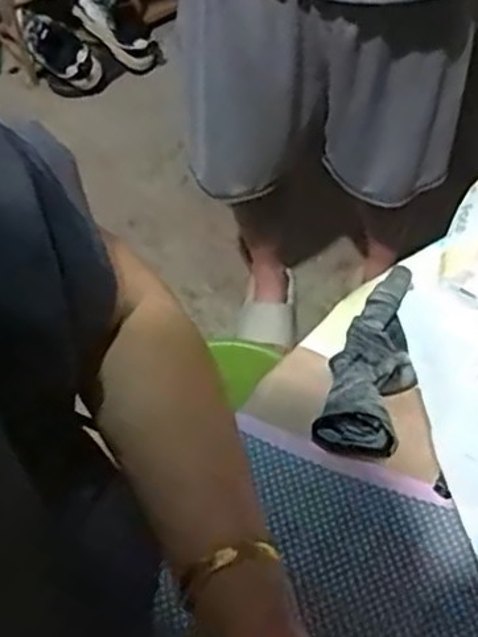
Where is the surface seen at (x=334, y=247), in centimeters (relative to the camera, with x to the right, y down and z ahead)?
(21.9, -16.4, 165.6)

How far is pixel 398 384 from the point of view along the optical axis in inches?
21.95

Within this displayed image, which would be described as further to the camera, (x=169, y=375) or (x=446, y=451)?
(x=446, y=451)

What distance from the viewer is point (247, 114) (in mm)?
1057

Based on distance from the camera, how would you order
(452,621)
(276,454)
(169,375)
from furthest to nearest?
(276,454), (452,621), (169,375)

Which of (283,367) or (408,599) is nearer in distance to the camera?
(408,599)

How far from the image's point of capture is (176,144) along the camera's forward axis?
200.0 cm

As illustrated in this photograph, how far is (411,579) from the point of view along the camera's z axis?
49.8 centimetres

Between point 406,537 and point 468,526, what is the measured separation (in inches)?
1.83

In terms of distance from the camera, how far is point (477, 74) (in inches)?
62.45

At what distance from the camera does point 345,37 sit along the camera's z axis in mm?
867

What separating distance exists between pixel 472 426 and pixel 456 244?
169 millimetres

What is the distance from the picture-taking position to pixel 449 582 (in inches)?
19.34

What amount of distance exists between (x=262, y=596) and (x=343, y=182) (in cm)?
89.1

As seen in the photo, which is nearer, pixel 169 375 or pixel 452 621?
pixel 169 375

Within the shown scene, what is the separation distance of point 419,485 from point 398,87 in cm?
58.6

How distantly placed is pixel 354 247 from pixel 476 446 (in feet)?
3.818

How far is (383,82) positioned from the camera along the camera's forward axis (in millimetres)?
922

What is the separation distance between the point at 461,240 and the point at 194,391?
30.6cm

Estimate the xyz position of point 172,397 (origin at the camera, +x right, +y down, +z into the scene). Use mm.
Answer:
(-37, 44, 428)

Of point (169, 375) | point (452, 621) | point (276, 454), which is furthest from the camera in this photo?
point (276, 454)

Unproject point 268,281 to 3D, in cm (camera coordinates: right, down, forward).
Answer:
(6.2, -7.7, 148.0)

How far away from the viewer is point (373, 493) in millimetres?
524
